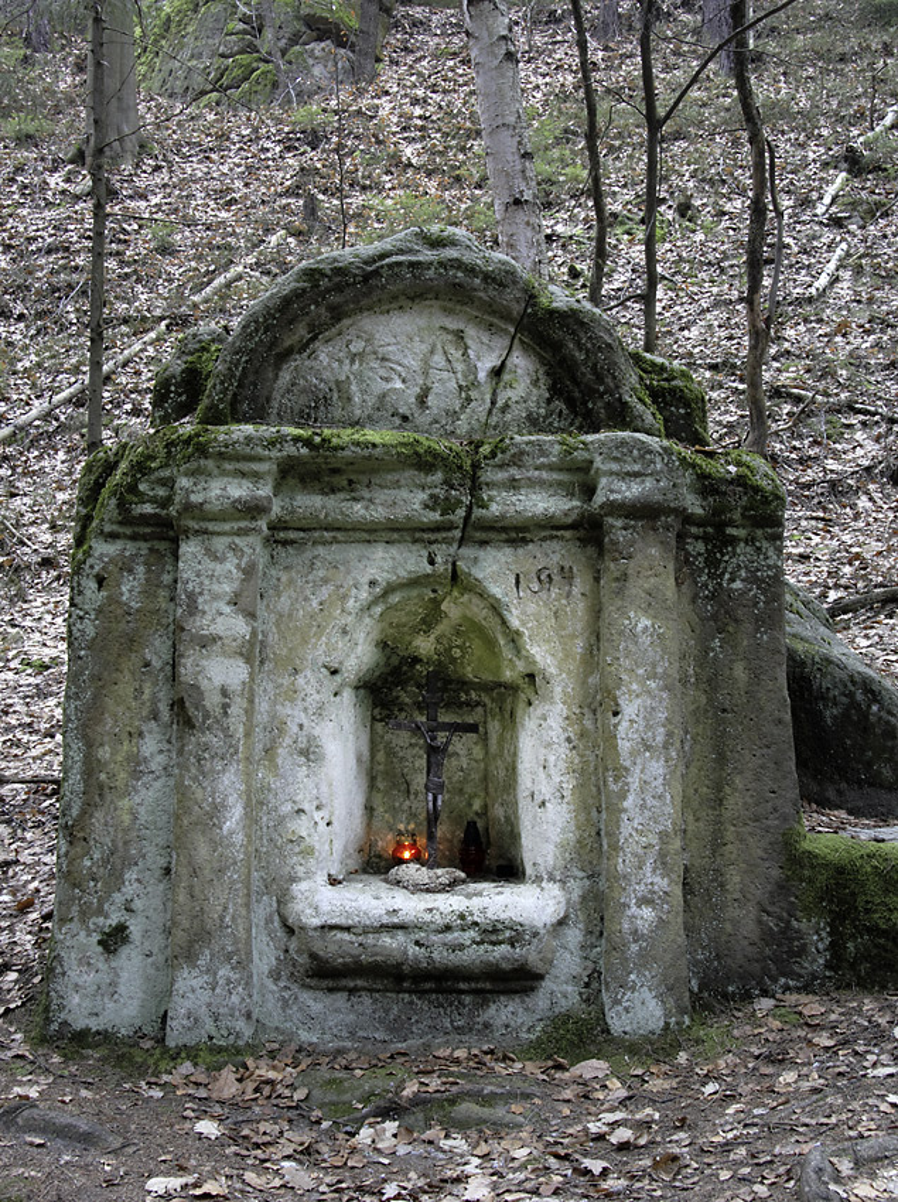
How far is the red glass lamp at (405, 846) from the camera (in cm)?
475.0
